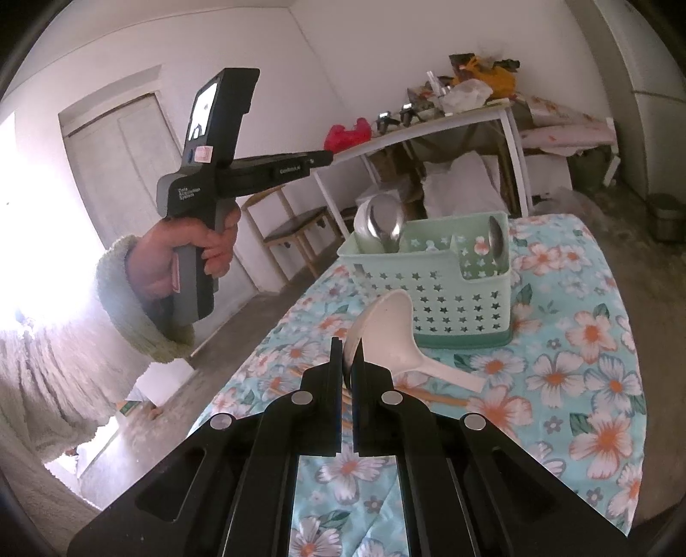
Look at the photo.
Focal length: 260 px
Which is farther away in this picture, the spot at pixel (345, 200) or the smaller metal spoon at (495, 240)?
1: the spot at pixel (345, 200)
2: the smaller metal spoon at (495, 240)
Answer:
1
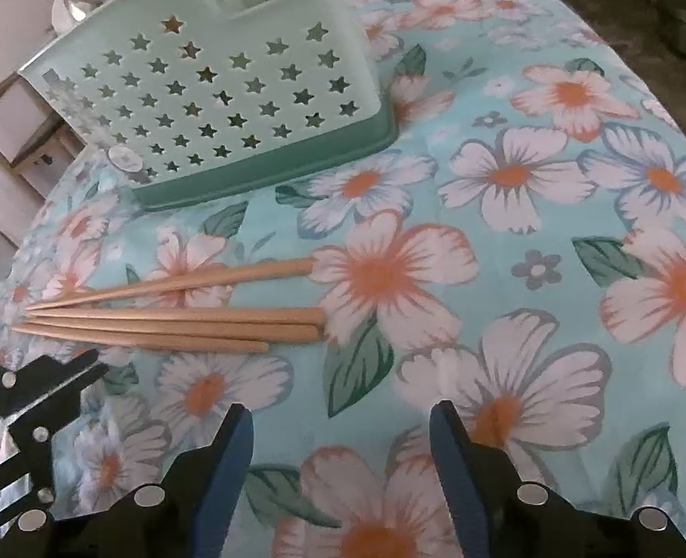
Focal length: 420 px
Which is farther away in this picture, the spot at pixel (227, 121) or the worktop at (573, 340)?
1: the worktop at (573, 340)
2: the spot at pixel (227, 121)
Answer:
2
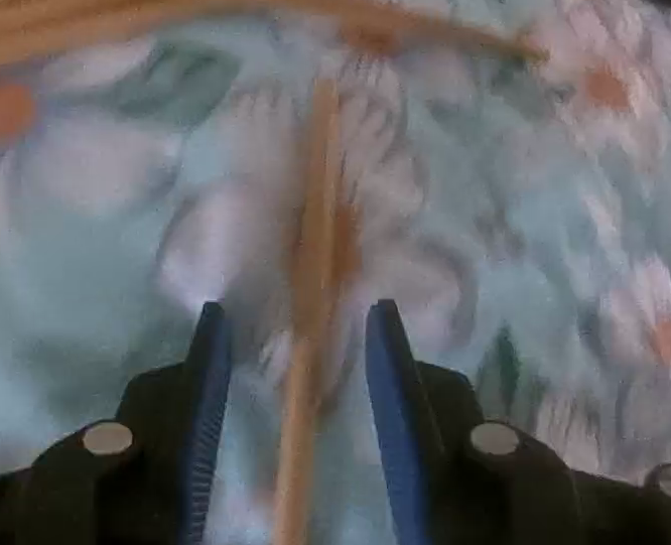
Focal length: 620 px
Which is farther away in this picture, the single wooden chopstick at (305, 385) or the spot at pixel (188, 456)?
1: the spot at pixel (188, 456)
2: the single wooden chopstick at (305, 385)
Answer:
2
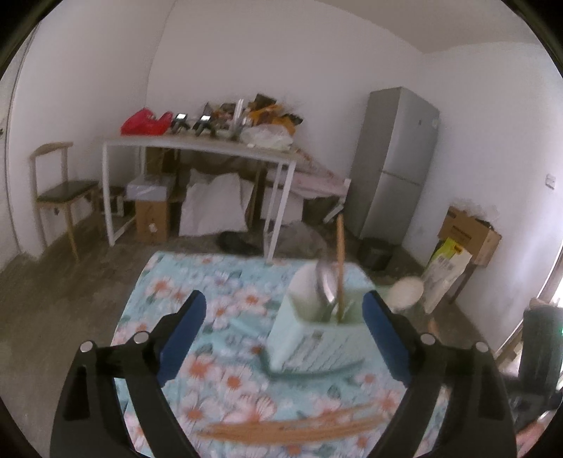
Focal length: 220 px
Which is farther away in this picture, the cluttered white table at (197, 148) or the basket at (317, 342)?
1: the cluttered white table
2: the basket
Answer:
1
